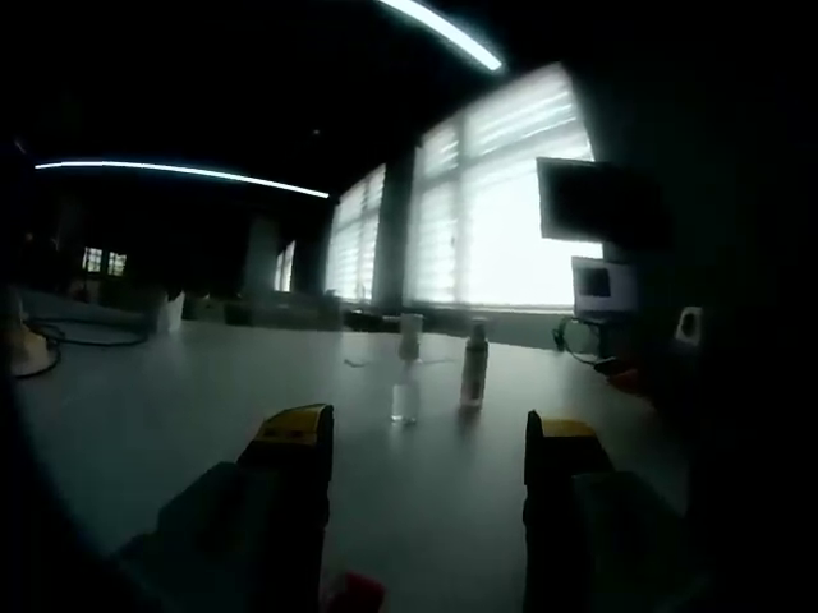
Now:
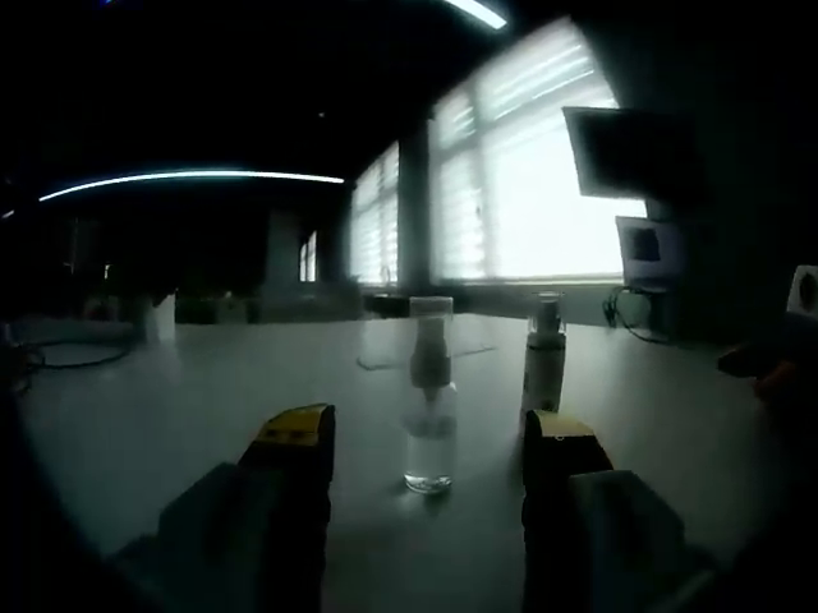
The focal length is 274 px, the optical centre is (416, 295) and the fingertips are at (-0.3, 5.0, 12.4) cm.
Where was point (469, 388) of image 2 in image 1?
[435, 391]
